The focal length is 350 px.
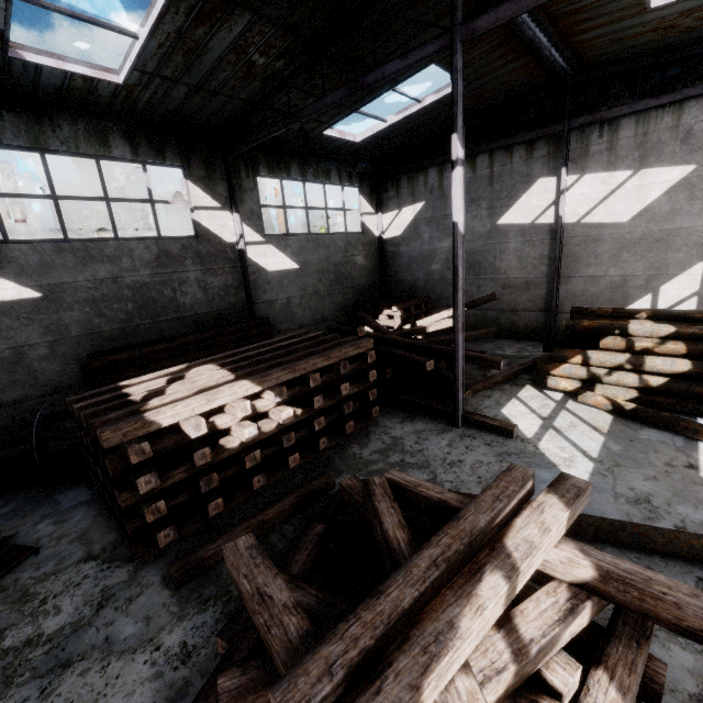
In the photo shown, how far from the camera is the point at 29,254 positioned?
822 centimetres

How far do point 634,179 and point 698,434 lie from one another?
829 cm

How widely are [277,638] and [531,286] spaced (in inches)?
555

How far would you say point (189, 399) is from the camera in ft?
17.4

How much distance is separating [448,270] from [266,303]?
805cm

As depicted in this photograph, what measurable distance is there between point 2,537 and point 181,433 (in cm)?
362

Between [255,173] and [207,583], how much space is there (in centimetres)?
1204

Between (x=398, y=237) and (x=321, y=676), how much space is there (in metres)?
16.8

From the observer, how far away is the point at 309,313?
1472cm

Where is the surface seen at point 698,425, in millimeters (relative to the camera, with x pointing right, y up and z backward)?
(6486, -1388, -6578)

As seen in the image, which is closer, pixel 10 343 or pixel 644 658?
pixel 644 658

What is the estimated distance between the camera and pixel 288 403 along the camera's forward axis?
7.18 metres

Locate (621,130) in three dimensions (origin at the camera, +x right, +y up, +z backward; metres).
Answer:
(8.18, 6.71, -10.66)

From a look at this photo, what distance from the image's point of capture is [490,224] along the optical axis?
1387 cm

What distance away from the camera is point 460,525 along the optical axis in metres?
2.66

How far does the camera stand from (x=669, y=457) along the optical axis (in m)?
6.21

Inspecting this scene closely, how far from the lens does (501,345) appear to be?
13.7 meters

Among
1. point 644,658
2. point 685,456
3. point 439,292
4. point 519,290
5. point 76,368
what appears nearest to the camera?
point 644,658

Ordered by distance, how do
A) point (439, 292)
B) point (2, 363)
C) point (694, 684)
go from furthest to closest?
point (439, 292)
point (2, 363)
point (694, 684)

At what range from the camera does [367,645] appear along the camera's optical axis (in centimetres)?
186

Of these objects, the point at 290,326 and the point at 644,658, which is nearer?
the point at 644,658

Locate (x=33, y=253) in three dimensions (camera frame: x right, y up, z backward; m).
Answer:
(-7.48, 2.31, -8.27)

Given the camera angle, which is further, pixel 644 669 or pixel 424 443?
pixel 424 443
